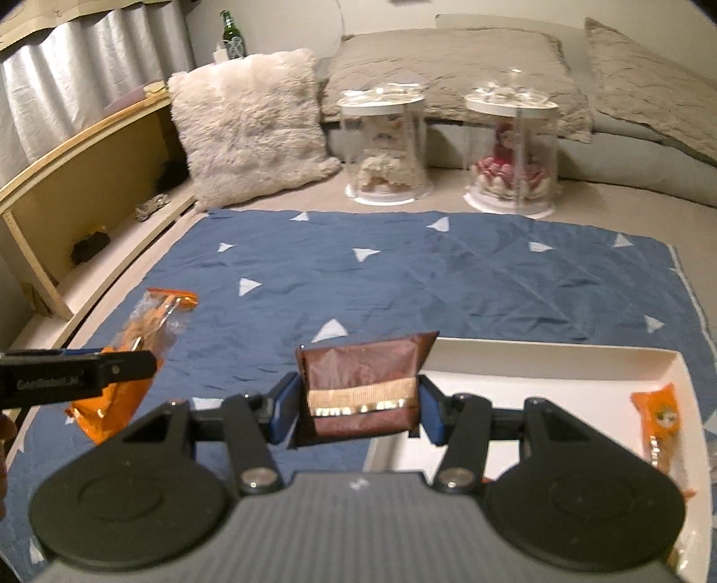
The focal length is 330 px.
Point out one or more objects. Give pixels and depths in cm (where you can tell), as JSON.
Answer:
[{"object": "brown foil packet", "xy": [365, 385], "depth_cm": 12.7}, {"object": "white tray", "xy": [559, 358], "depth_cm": 29.2}, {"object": "wooden shelf", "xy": [80, 189]}, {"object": "green bottle", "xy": [231, 33], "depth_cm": 86.5}, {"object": "fluffy white cushion", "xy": [251, 125], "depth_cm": 64.0}]

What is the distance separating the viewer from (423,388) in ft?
0.393

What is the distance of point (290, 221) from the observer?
0.625 metres

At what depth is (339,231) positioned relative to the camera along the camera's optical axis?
58.3cm

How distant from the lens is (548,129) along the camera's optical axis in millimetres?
493

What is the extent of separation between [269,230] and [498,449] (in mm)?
531

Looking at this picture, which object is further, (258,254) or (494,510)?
(258,254)

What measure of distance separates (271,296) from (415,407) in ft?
1.290

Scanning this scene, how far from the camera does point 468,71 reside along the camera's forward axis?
2.135ft

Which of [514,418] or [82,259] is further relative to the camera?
[82,259]

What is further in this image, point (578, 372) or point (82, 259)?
point (82, 259)

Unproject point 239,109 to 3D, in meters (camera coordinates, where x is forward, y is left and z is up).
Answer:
(0.619, 0.266, 0.437)

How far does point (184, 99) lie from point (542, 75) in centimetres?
88.9

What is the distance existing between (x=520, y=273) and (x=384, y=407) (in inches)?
15.24

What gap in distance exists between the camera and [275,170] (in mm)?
714

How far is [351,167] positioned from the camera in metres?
0.708

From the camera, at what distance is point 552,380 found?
30.9 centimetres

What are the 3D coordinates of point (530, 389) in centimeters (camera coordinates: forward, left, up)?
(30.8, -18.1, -8.9)
